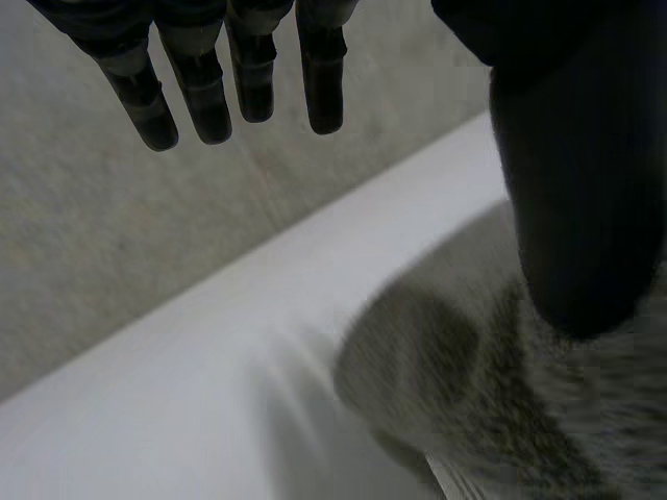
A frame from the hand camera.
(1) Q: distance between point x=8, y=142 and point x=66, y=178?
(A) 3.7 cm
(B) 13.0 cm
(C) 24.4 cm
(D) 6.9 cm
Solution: D
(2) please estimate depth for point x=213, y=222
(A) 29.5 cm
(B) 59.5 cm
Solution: B
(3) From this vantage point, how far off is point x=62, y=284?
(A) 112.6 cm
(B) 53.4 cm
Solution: B
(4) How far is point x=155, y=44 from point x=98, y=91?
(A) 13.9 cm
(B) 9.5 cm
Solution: B
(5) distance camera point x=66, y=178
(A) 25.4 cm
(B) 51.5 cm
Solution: B
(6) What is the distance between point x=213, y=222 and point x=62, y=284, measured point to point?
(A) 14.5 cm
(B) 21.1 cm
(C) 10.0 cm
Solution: B
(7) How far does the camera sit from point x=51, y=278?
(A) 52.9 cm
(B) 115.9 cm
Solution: A
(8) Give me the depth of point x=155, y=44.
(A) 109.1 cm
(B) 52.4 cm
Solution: B
